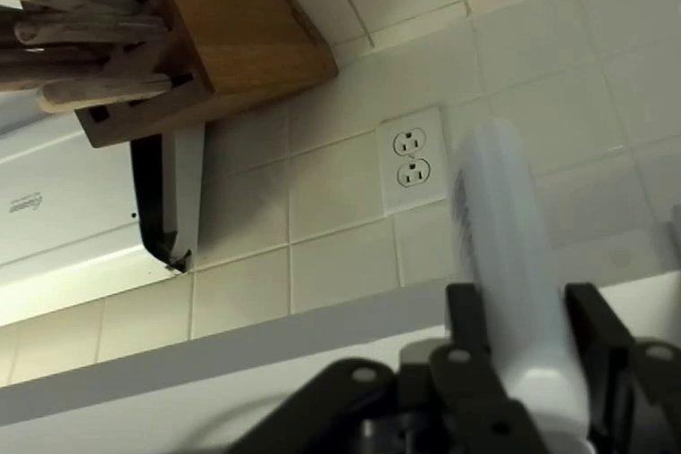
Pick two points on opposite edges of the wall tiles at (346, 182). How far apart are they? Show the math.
Real size ≈ 9.8 cm
Edges: (290, 199), (379, 173)
Apparent size = sqrt((379 - 290)^2 + (199 - 173)^2) = 93 px
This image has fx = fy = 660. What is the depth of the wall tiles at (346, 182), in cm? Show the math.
Distance from the camera = focal length * real size / apparent size = 660 * 9.8 / 93 = 69.5 cm
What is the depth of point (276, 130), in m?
0.734
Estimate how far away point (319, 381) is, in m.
0.120
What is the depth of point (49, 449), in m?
0.325
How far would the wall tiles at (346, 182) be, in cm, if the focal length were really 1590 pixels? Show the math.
Distance from the camera = focal length * real size / apparent size = 1590 * 9.8 / 93 = 167.5 cm
